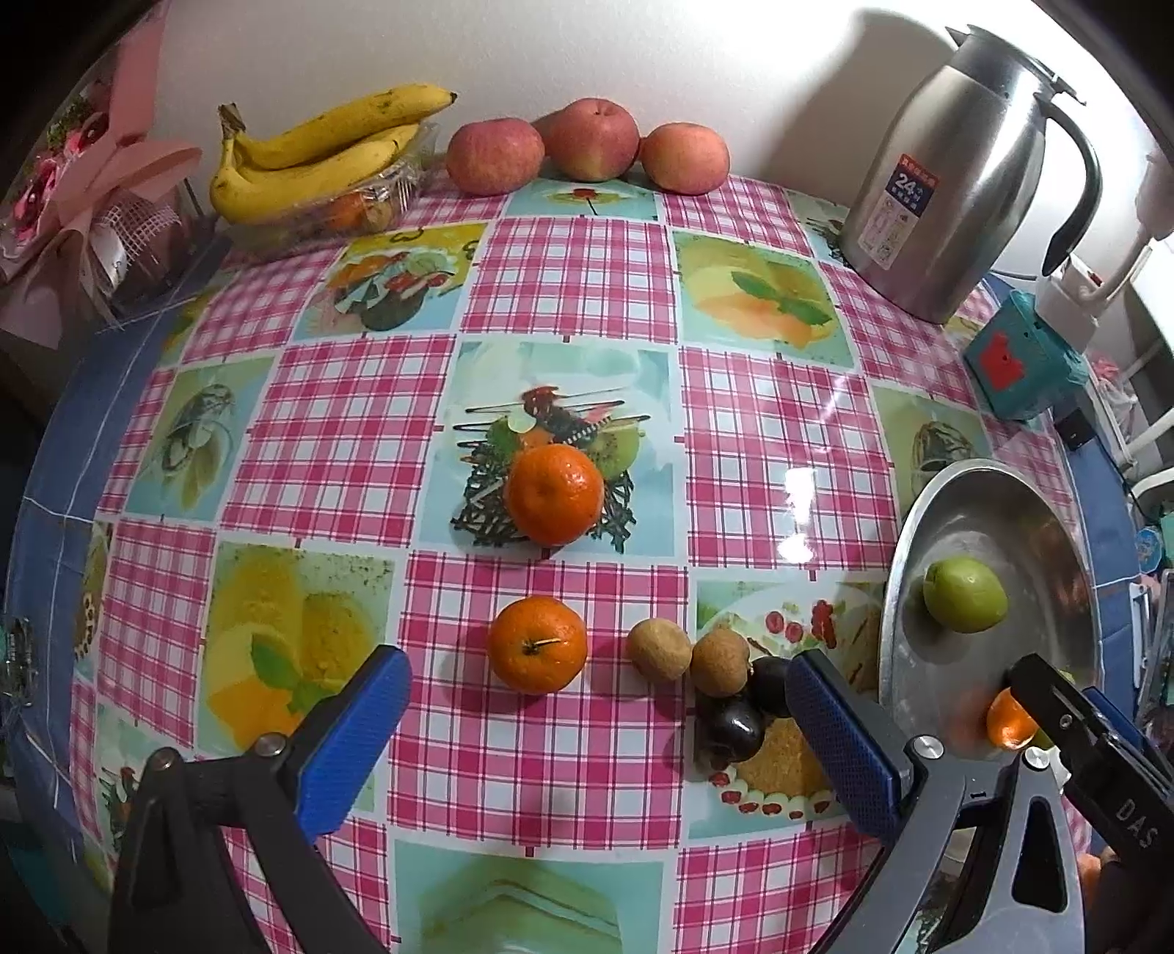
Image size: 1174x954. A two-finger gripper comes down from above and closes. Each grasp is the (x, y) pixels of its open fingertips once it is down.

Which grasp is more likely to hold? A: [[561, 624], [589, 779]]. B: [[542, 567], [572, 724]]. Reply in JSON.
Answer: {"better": "B", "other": "finger_hits_object"}

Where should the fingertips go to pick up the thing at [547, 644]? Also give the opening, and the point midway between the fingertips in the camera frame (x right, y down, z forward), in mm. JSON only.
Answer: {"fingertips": [[490, 704], [586, 590]], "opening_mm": 59, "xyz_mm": [-22, 51, 169]}

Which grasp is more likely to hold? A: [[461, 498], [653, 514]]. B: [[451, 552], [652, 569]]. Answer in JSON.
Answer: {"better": "A", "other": "slips"}

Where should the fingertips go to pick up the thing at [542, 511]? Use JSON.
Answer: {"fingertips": [[485, 512], [627, 500]]}

